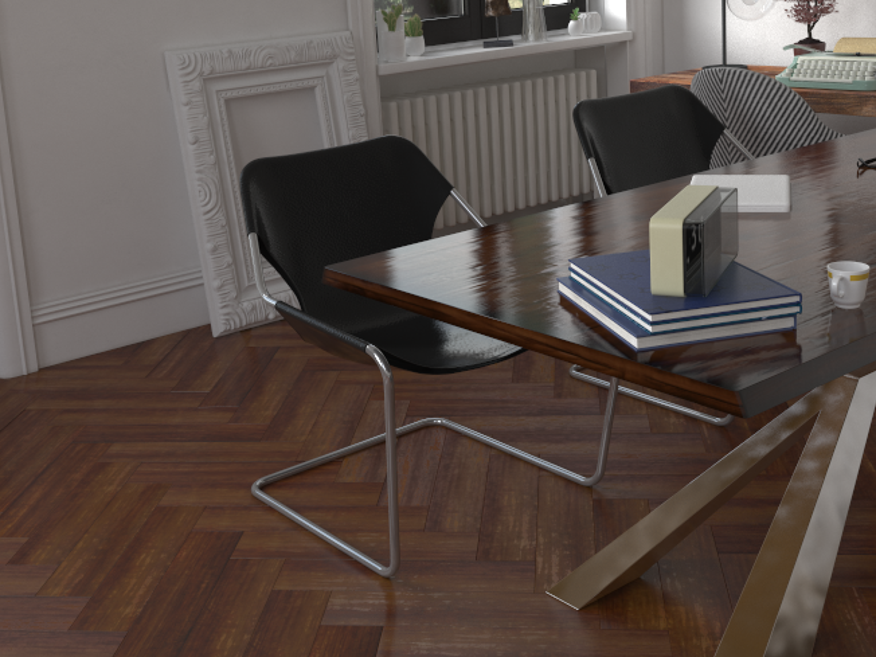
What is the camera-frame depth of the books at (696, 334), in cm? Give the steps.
Opposite edges: (558, 292), (794, 320)
True span across the line of sight ≈ 39.4 cm
Span in pixels = √((794 - 558)² + (320 - 292)²) = 238 px
Focal length ≈ 1190 px
Distance = focal length · true span / span in pixels = 1190 · 39.4 / 238 = 197.0 cm
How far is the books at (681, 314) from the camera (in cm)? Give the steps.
Opposite edges: (576, 296), (801, 296)
True span across the line of sight ≈ 37.1 cm
Span in pixels = 801 - 576 = 225 px
Distance = focal length · true span / span in pixels = 1190 · 37.1 / 225 = 196.2 cm
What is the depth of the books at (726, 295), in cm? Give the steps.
Opposite edges: (569, 273), (800, 304)
True span across the line of sight ≈ 38.3 cm
Span in pixels = √((800 - 569)² + (304 - 273)²) = 233 px
Distance = focal length · true span / span in pixels = 1190 · 38.3 / 233 = 195.6 cm
